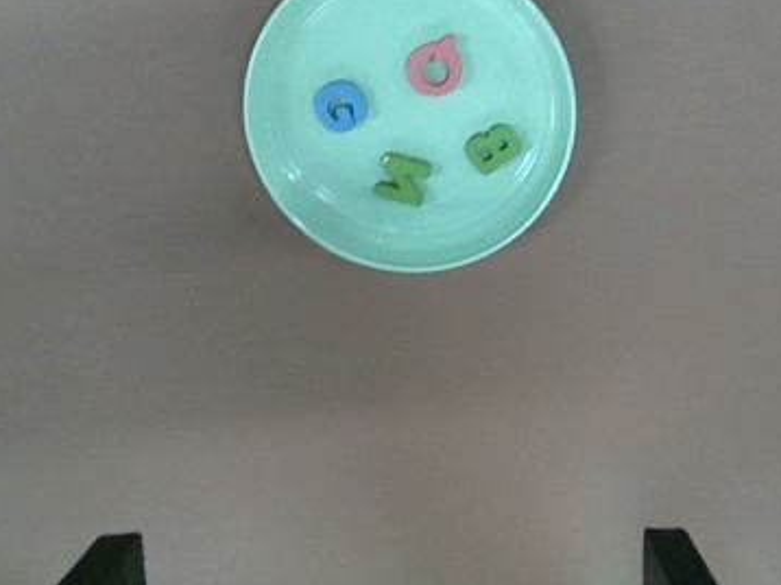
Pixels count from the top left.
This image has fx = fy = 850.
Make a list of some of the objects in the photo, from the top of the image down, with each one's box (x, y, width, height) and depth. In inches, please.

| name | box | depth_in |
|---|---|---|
| green letter | [465, 124, 59, 51] | 20.7 |
| green letter | [373, 153, 59, 54] | 21.0 |

